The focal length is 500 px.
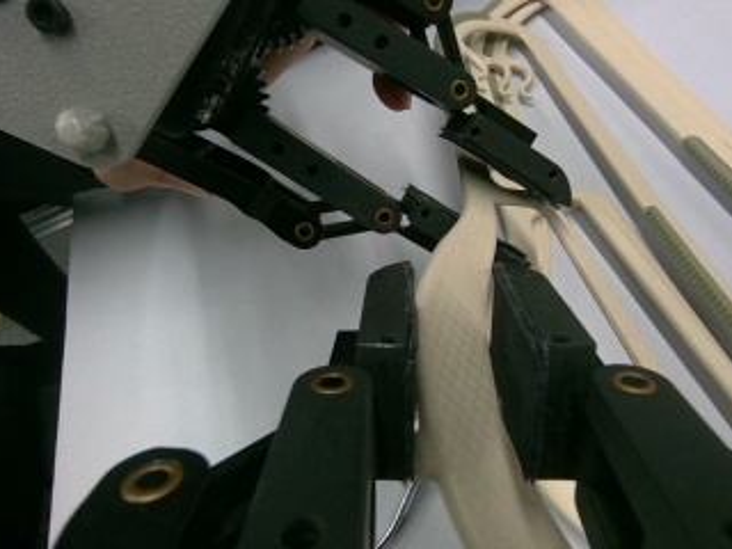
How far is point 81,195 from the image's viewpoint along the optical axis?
0.966 ft

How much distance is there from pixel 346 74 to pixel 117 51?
0.203m

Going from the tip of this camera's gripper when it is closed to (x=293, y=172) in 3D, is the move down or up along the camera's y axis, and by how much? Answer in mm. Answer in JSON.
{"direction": "up", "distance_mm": 33}

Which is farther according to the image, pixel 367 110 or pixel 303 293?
pixel 367 110

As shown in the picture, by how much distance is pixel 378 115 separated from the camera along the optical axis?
0.837ft

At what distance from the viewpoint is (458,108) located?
13.2cm

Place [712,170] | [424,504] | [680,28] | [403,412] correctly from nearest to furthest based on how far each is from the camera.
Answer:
1. [403,412]
2. [424,504]
3. [712,170]
4. [680,28]

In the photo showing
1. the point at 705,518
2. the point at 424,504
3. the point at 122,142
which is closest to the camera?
the point at 705,518

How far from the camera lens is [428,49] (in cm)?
12.6

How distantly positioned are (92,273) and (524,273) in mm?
231

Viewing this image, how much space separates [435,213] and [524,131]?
0.035 metres

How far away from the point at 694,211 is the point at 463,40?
14.8 centimetres

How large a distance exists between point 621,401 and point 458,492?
0.104ft

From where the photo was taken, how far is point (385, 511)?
0.158m

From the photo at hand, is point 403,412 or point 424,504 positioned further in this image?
point 424,504

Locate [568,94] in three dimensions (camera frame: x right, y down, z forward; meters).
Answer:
(0.094, -0.084, 0.223)

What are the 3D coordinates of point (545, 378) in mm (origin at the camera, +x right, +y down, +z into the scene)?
(26, 15, 69)

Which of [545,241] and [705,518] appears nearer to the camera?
[705,518]

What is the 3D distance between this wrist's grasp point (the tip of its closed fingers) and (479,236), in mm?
18

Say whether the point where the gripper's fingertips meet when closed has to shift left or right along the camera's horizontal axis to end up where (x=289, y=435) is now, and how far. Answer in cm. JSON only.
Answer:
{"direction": "left", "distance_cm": 2.8}

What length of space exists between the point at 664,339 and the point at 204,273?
0.191m

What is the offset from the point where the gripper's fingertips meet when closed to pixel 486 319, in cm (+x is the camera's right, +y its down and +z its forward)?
(0.4, 0.2, -1.7)

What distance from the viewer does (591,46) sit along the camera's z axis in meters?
0.234

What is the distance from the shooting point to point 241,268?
230 millimetres

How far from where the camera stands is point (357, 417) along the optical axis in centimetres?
6.3

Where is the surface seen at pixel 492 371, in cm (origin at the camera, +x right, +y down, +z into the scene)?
(2.3, 1.8, 8.8)

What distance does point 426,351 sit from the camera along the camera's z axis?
0.297 feet
